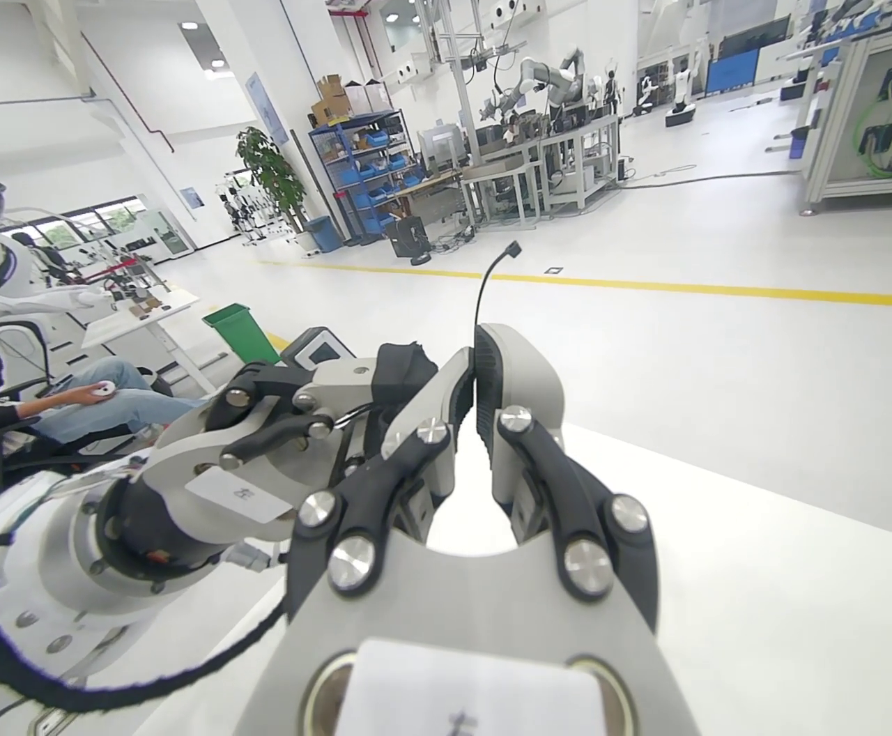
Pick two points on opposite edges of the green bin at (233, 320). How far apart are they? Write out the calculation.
Actual size ≈ 24.2 cm
Edge pixels: (232, 348), (256, 323)
Apparent size = √((256 − 232)² + (348 − 323)²) = 35 px
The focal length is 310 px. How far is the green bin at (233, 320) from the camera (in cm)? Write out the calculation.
Distance = focal length × actual size ÷ apparent size = 310 × 24.2 ÷ 35 = 214.3 cm
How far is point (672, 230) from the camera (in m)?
2.462
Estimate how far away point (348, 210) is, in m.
4.435
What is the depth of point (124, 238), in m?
5.193
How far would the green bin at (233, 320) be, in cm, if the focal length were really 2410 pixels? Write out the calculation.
Distance = focal length × actual size ÷ apparent size = 2410 × 24.2 ÷ 35 = 1666.3 cm
